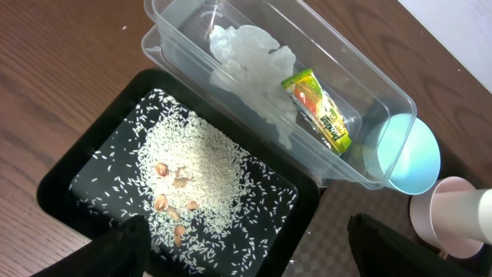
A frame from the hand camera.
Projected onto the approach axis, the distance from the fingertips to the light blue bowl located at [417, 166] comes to 27 cm.
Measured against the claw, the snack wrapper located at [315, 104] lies right.
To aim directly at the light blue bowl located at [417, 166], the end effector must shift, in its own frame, down.
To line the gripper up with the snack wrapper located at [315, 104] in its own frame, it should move 10 cm to the right and 4 cm down.
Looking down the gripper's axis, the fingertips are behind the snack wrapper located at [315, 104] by 28 cm.
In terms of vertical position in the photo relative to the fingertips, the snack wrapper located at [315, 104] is further up.
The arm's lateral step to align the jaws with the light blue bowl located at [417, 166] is 27 cm to the right.
